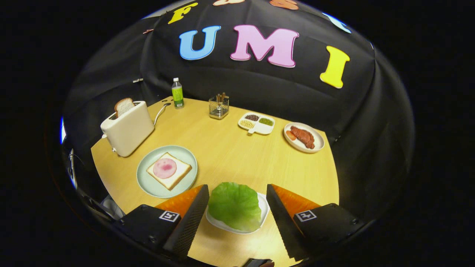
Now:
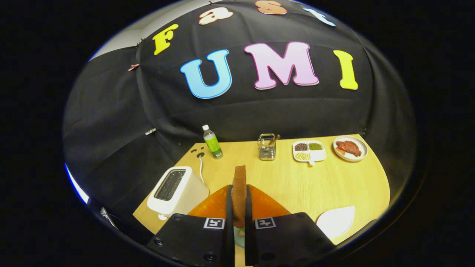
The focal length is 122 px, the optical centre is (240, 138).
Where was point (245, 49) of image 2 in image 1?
[235, 27]
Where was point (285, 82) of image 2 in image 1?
[259, 58]
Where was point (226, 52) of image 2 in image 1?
[219, 27]
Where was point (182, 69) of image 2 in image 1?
[180, 36]
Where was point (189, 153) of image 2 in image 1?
[159, 102]
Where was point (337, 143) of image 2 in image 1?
[292, 127]
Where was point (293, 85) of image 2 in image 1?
[266, 62]
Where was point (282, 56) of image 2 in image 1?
[265, 37]
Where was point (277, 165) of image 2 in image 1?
[219, 124]
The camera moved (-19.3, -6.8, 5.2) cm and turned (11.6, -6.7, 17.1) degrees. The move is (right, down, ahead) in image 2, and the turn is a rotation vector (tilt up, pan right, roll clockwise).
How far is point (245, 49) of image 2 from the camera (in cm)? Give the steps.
Match in image 1: (235, 27)
Lens distortion: too large to triangulate
Depth ≈ 46.0 cm
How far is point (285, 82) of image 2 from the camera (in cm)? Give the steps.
Match in image 1: (259, 58)
Lens distortion: too large to triangulate
Depth ≈ 52.3 cm
